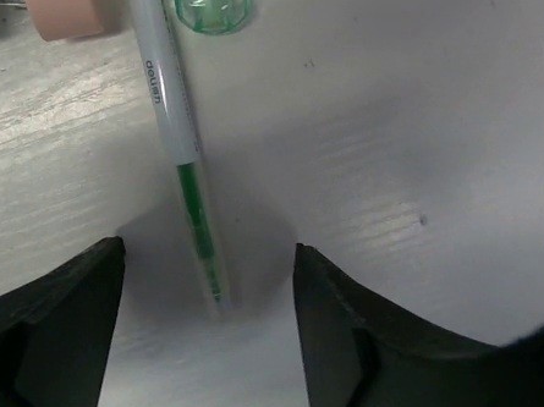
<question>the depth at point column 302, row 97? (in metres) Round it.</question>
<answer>Approx. 0.14 m</answer>
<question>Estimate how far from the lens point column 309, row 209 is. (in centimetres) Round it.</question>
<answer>Approx. 15 cm</answer>
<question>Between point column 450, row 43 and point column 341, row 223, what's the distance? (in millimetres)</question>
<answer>Approx. 63 mm</answer>
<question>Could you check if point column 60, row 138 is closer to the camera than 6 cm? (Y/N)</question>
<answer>N</answer>
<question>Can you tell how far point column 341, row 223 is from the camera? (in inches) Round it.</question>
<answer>Approx. 6 in</answer>
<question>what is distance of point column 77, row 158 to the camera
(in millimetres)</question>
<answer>Approx. 139 mm</answer>
